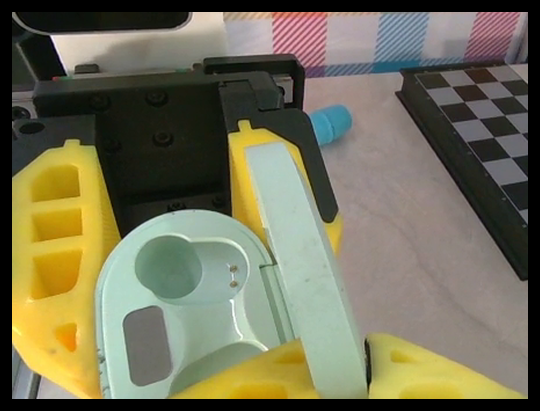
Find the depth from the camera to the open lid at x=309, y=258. Somewhere near 2.9 in.
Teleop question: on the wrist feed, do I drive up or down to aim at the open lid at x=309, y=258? Up, in the camera frame.
